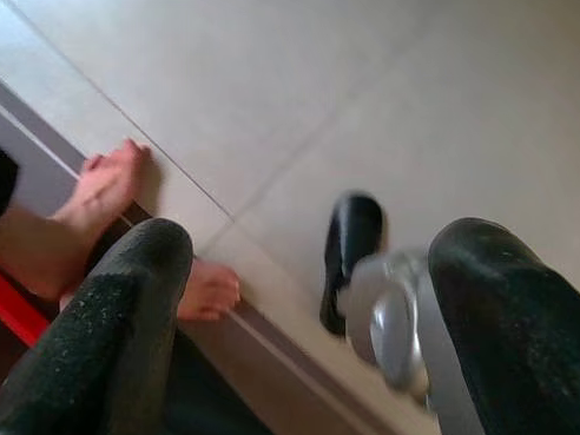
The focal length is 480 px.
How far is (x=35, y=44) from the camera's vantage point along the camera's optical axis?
2.161 ft

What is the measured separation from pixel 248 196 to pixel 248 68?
0.172m

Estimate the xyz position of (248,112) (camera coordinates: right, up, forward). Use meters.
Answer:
(-0.058, 0.143, 0.654)

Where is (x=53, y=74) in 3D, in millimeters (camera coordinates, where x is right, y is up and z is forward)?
(-333, 201, 662)

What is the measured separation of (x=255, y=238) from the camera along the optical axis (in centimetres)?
67.2

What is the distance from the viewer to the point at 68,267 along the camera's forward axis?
0.597m

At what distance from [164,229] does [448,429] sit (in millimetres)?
69

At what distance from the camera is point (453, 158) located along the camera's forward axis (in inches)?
25.42

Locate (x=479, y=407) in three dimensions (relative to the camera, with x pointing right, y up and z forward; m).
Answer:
(0.031, -0.031, 0.078)

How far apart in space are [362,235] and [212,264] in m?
0.212

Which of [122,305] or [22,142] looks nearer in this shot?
[122,305]

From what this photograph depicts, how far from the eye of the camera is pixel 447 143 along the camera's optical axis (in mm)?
645

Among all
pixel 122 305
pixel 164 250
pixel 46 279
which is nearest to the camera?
pixel 122 305

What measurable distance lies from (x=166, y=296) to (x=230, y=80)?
1.984 feet

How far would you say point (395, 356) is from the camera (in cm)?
30.2

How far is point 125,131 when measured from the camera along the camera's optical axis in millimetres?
672

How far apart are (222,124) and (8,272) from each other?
33.0 centimetres

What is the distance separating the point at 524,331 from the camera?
6.5 centimetres

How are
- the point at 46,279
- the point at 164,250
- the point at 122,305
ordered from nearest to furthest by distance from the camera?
the point at 122,305 → the point at 164,250 → the point at 46,279

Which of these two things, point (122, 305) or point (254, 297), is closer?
point (122, 305)

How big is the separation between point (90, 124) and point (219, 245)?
0.827 feet

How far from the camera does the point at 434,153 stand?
2.122 feet

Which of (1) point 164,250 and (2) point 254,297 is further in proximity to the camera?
(2) point 254,297
